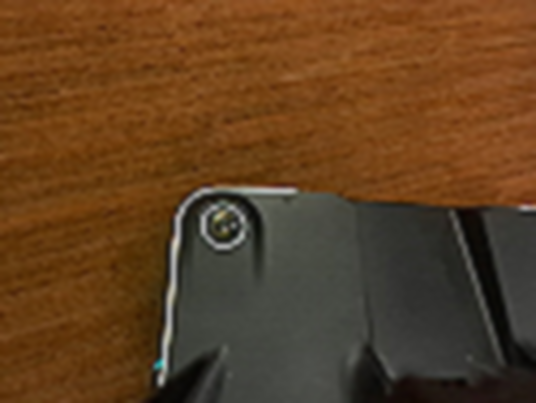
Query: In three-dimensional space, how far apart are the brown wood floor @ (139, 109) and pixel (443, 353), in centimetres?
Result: 68.1 centimeters
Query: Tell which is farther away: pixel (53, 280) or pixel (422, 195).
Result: pixel (422, 195)
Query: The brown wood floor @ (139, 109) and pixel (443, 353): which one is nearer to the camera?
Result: pixel (443, 353)
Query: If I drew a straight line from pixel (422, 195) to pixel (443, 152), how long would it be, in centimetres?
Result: 12.7 centimeters
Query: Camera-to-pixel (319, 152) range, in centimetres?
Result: 82.0 centimeters
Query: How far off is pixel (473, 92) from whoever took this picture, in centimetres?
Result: 91.3 centimeters
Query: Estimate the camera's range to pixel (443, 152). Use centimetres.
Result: 86.8 centimeters
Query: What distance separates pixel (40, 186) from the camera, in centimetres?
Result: 72.7 centimeters
